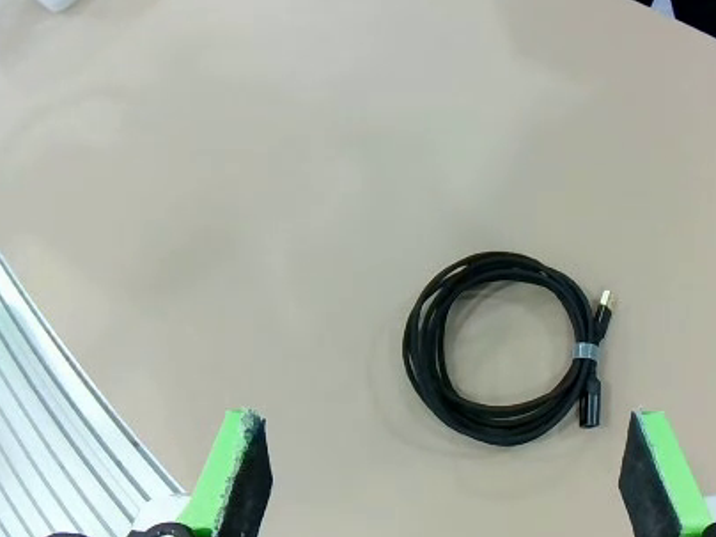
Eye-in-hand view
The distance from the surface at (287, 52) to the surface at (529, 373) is 15.9 inches.
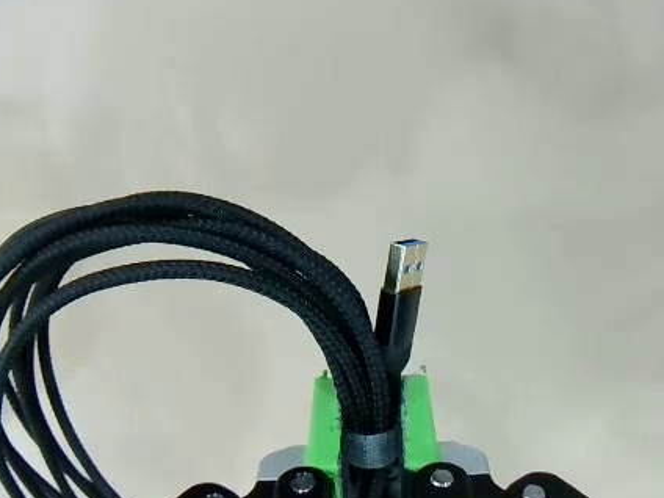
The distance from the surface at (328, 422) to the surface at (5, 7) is 14.9 inches.
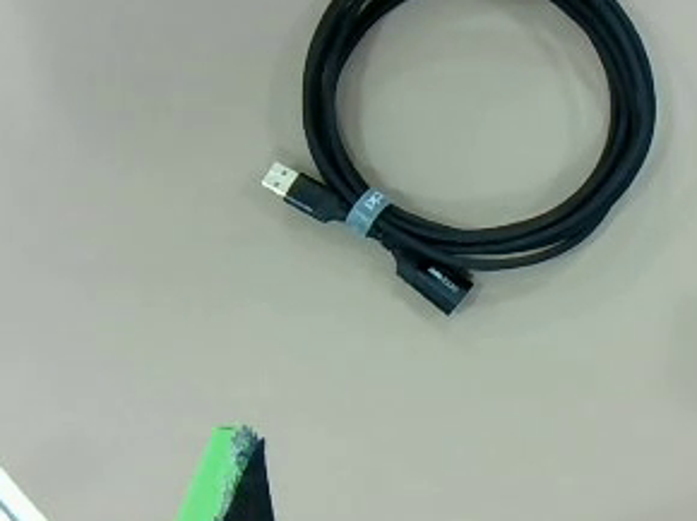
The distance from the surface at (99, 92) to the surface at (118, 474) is 7.1 inches.
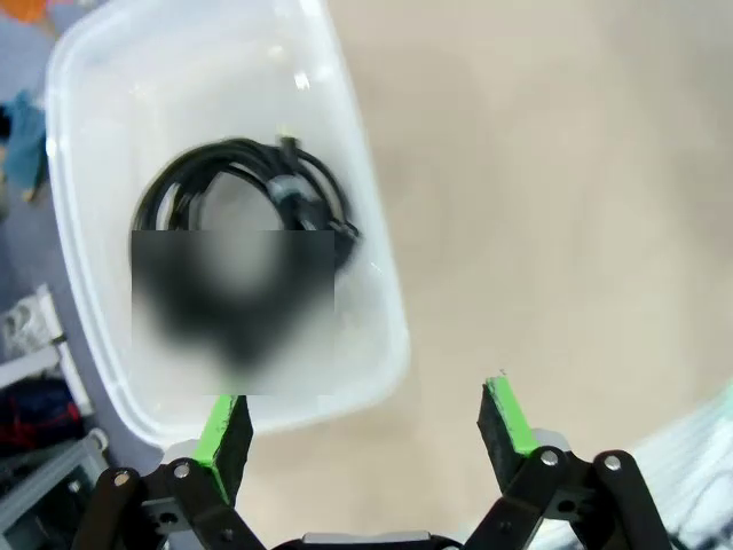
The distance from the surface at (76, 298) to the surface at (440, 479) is 14.3 inches.
